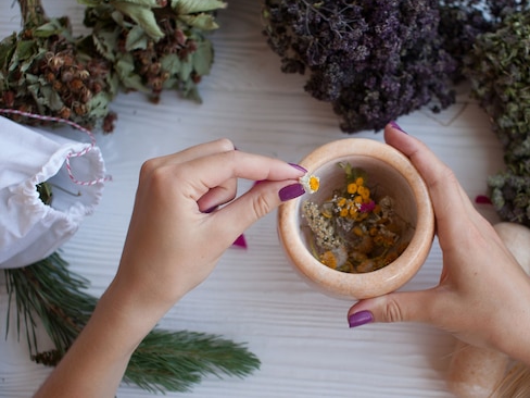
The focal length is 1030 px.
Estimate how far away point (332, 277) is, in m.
0.594
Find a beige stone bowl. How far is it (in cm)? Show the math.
Position in the image: (387, 183)
Endpoints: (338, 297), (382, 144)
Apparent span = √((382 - 338)² + (297 - 144)²) = 159 px
Physical span ≈ 9.5 cm
Distance from the camera = focal length × physical span / apparent span = 1030 × 9.5 / 159 = 61.5 cm
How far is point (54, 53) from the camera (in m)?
0.674
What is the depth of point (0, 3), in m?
0.741
